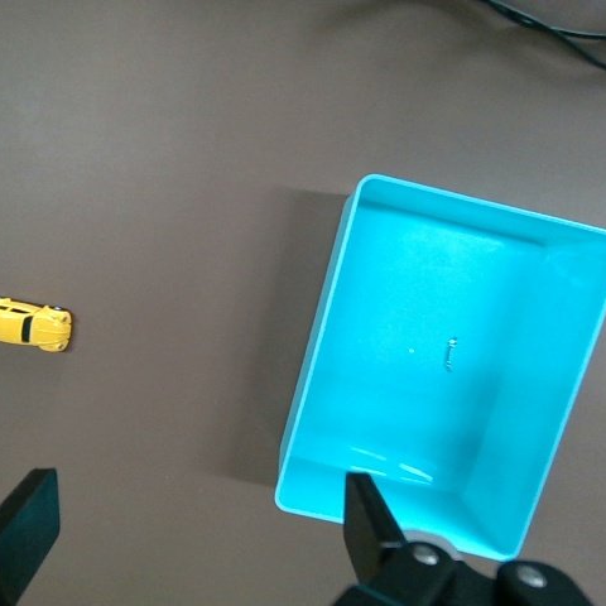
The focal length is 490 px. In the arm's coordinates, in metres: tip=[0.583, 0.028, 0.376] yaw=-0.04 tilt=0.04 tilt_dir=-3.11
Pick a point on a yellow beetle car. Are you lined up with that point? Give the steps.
Yellow beetle car: at (9, 321)
Spot straight below the gripper: (238, 317)
Gap right in the image ~ -0.240 m
Gap up in the image ~ 0.002 m
Image right, in the arm's axes = (cos(yaw), sin(yaw)) = (cos(-0.04), sin(-0.04)) = (0.999, -0.040)
Image up, in the arm's axes = (-sin(yaw), cos(yaw)) = (0.040, 0.999)
Move = gap right * image right + gap up * image up = -0.240 * (0.999, -0.040) + 0.002 * (0.040, 0.999) = (-0.240, 0.012) m
Target = tip + move = (0.583, 0.028) + (-0.240, 0.012) = (0.343, 0.040) m
Distance to move = sqrt((-0.240)**2 + 0.012**2) = 0.240 m
Lined up (within 0.02 m)? 0.240 >= 0.02, so no
